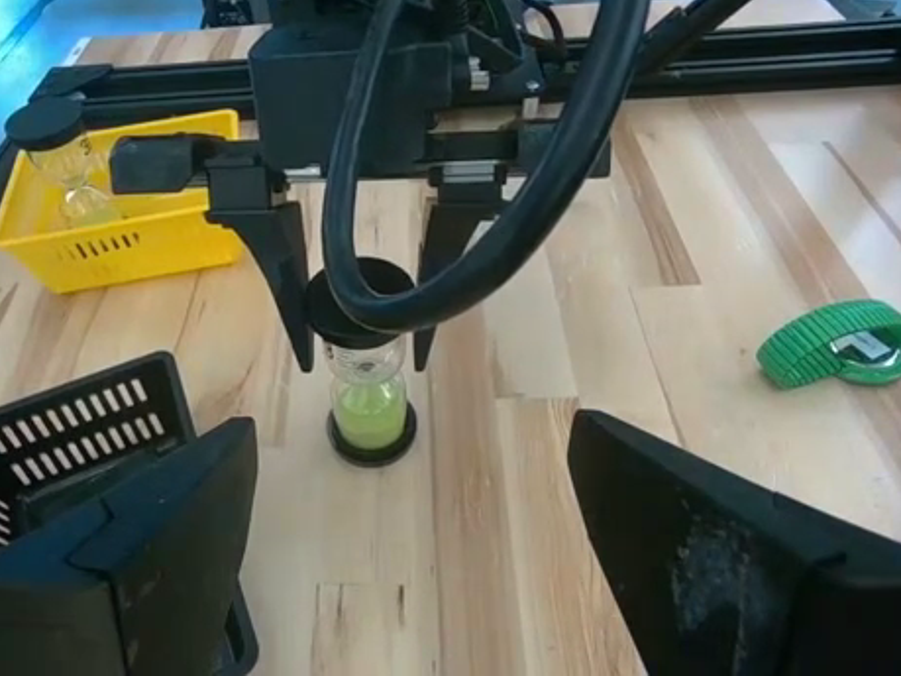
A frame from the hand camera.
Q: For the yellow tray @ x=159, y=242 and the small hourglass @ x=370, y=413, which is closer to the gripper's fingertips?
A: the small hourglass
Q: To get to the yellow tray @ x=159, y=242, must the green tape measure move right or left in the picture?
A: left
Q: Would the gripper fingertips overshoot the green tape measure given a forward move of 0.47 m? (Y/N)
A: Y
